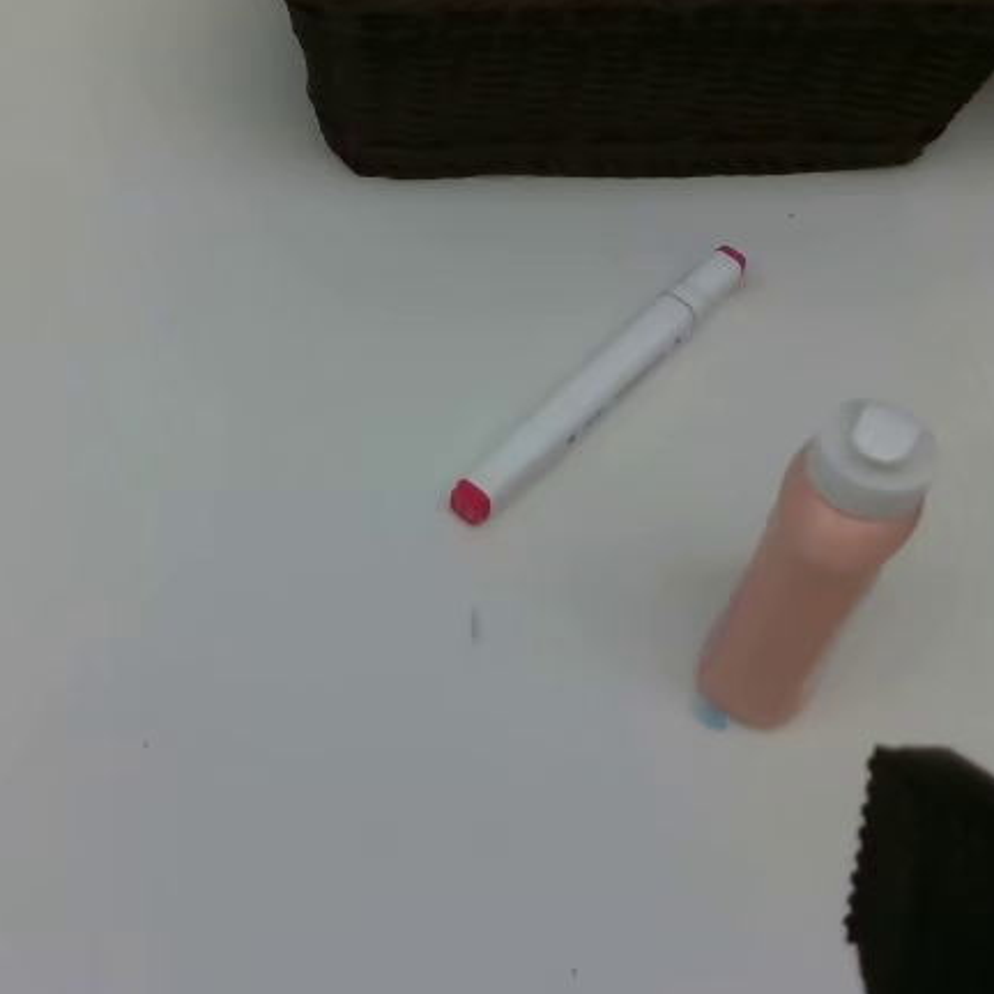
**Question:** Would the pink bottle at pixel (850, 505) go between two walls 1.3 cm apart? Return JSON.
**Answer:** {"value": false}

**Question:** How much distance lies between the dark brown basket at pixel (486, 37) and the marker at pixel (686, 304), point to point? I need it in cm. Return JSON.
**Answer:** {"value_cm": 11.5}

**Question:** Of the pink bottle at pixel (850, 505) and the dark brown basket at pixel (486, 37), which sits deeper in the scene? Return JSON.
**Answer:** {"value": "dark brown basket"}

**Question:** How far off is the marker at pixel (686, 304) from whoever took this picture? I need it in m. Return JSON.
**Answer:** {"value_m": 0.480}

